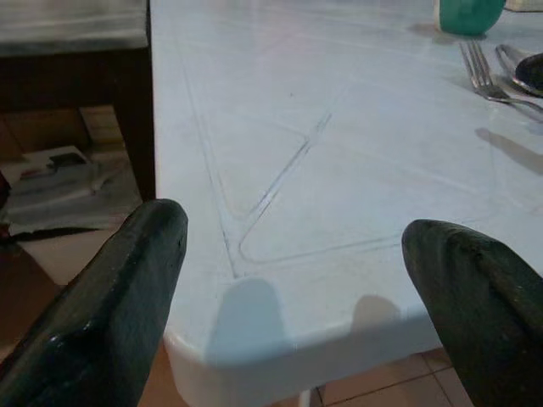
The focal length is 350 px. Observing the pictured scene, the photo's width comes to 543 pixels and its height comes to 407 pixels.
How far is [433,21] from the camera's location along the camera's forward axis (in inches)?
18.24

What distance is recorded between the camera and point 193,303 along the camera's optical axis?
129mm

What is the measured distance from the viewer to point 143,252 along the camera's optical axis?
0.235ft

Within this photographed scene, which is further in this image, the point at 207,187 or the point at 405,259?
the point at 207,187

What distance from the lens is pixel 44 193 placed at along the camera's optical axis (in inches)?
34.75

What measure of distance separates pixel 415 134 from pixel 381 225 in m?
0.101

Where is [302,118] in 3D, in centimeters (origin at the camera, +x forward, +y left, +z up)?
(24.8, -2.0, 5.9)

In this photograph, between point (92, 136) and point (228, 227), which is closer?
point (228, 227)

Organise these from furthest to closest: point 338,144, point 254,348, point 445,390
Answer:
point 445,390
point 338,144
point 254,348

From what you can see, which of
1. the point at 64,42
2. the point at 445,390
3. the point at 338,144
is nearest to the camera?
the point at 338,144

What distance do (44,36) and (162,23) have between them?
0.460 feet

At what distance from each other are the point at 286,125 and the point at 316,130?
22 millimetres

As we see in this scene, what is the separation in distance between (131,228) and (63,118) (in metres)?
1.021

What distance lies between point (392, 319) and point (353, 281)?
0.020 meters

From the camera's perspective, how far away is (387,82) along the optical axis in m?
0.307

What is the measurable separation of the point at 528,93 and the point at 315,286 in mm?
275

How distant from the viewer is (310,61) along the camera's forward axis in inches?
13.66

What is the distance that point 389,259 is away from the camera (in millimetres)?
148

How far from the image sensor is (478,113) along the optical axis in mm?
262

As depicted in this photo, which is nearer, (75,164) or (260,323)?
(260,323)

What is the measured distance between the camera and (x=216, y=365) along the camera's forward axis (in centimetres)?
11.6

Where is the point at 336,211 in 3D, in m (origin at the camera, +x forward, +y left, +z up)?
(0.171, -0.030, -0.005)

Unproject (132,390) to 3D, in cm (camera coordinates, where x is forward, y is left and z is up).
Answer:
(6.9, 2.9, -3.9)
